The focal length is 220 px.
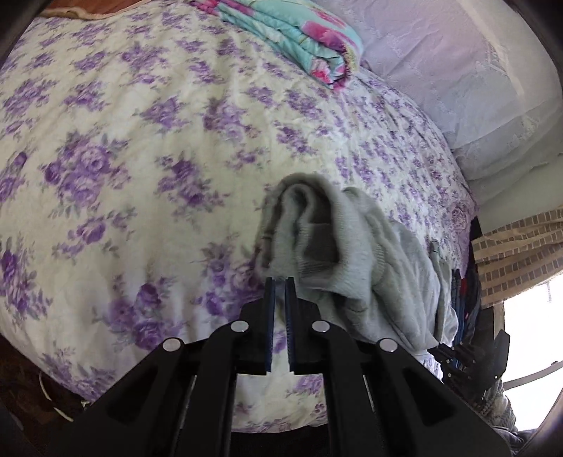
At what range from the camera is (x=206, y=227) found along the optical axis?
0.15 metres

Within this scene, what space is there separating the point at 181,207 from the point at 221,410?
132 mm

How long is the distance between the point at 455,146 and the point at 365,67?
0.53 metres

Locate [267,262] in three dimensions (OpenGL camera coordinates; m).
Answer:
(-0.009, -0.025, -0.170)

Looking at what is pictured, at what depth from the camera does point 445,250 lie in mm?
617

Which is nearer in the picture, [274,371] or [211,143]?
[274,371]

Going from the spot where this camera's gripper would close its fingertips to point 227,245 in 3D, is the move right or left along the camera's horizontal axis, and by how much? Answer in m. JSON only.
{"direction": "left", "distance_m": 0.038}

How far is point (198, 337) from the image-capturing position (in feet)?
0.39

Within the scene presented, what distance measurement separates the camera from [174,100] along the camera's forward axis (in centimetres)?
16.7

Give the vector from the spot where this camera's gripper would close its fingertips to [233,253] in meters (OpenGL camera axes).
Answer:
(-0.033, 0.018, -0.026)

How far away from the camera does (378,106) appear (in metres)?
0.60

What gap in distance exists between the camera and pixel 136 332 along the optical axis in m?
0.10

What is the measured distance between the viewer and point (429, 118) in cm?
63.7

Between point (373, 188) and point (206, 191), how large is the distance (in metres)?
0.32

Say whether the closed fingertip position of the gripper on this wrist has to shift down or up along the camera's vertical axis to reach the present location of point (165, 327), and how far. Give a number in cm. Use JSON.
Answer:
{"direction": "down", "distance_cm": 2.4}

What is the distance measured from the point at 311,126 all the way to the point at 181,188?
21.9 cm

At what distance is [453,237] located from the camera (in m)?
0.76

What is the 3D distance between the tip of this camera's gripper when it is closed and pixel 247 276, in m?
0.04

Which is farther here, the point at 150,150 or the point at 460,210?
the point at 460,210

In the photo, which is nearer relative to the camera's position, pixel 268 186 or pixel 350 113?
pixel 268 186

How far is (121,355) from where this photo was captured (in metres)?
0.09

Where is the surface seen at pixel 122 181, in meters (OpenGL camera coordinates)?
(-0.109, 0.035, -0.120)

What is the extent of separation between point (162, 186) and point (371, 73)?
832mm

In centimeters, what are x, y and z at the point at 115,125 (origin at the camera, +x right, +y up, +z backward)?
(-13.5, 8.8, -12.5)

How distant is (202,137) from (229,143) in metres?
0.03

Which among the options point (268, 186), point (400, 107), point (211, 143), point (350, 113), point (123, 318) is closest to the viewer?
point (123, 318)

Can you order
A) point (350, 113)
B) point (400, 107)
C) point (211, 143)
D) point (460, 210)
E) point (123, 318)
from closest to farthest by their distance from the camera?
point (123, 318) → point (211, 143) → point (350, 113) → point (400, 107) → point (460, 210)
